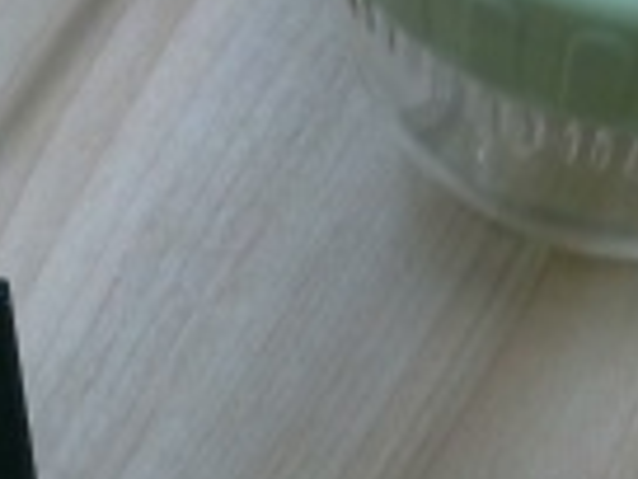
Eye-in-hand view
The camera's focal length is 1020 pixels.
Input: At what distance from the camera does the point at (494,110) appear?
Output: 9.8cm
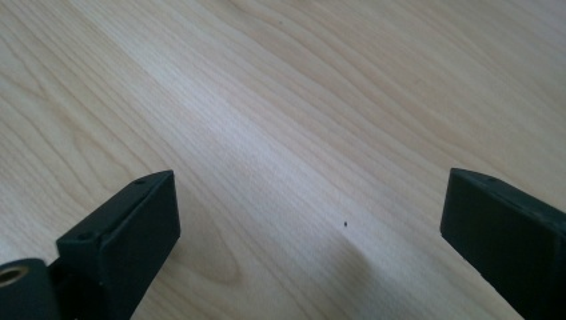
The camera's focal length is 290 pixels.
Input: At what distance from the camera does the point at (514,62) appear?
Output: 21.5cm
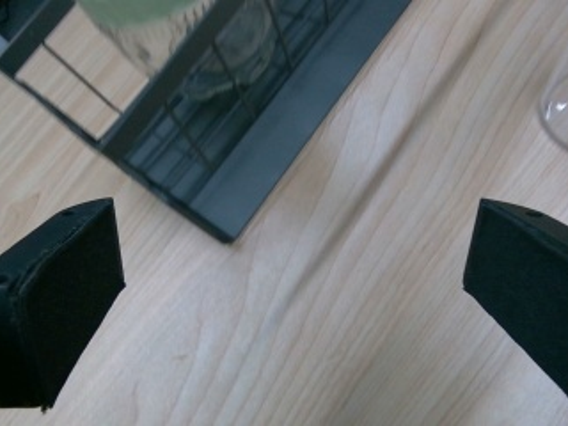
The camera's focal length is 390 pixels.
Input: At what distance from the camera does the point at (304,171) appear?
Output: 21.1cm
